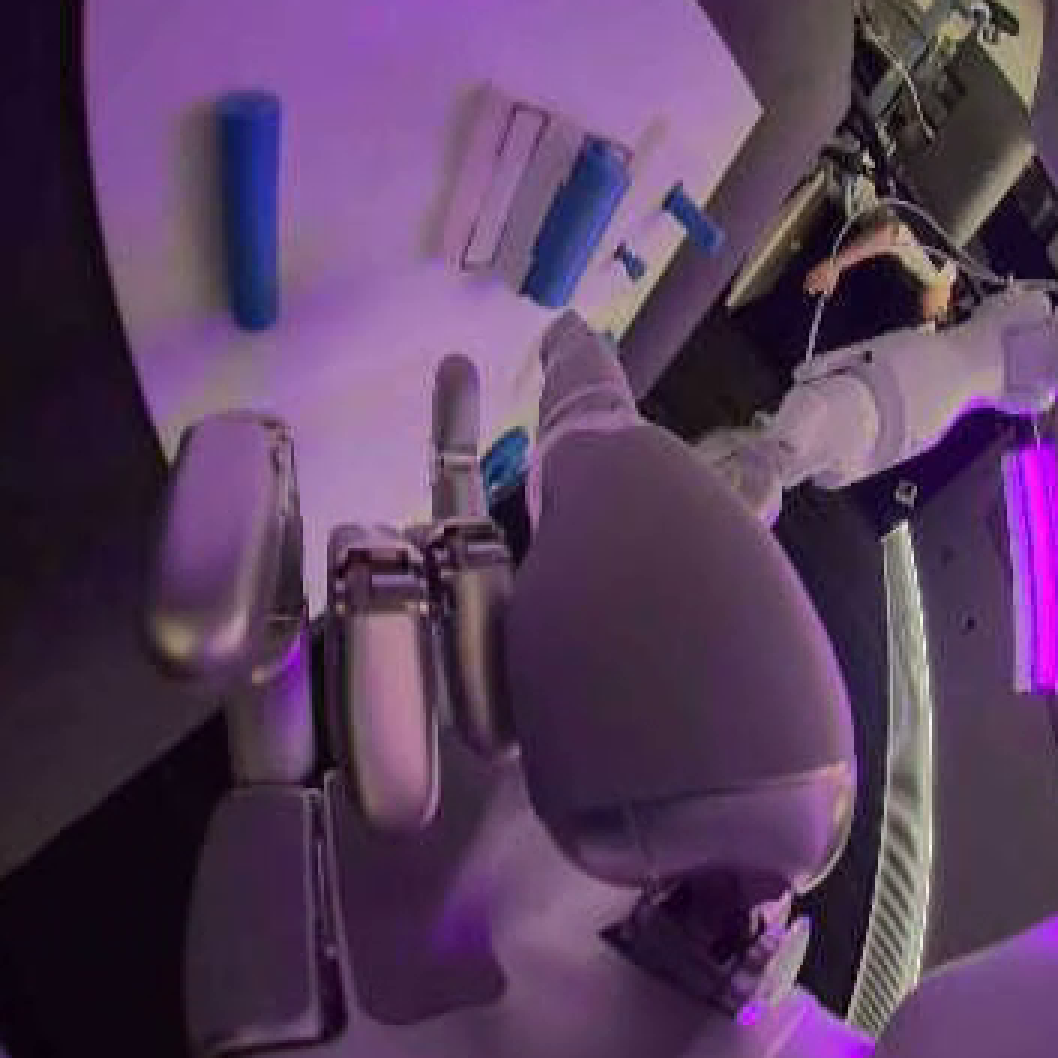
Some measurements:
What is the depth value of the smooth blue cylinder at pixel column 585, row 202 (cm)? About 14.1cm.
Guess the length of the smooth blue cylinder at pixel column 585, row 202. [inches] 2.4in.
